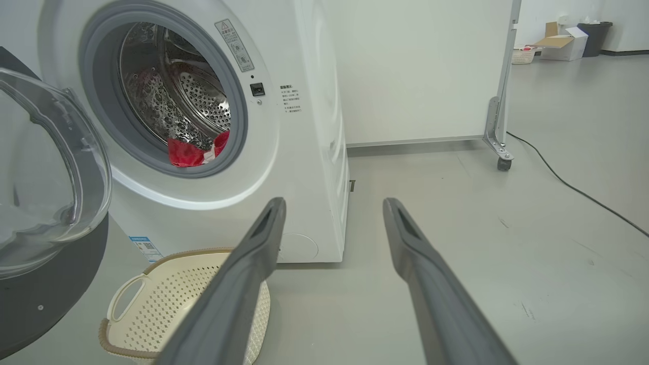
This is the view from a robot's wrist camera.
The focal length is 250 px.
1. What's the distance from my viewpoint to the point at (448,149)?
1.035 m.
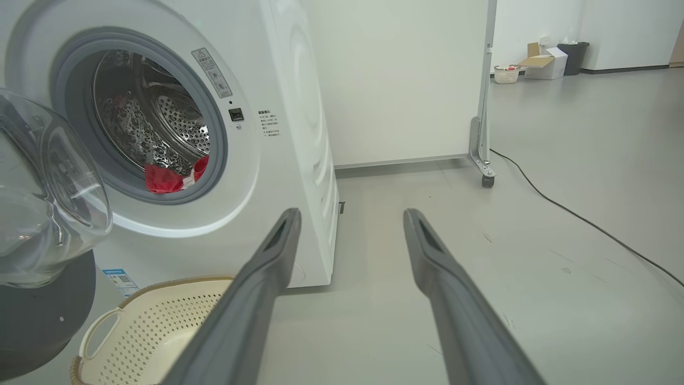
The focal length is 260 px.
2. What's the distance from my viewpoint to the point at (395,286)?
0.618 m.
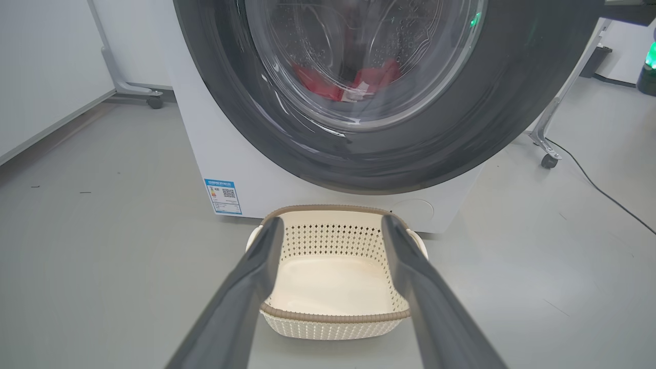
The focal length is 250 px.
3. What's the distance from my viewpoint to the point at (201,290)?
0.469 m.
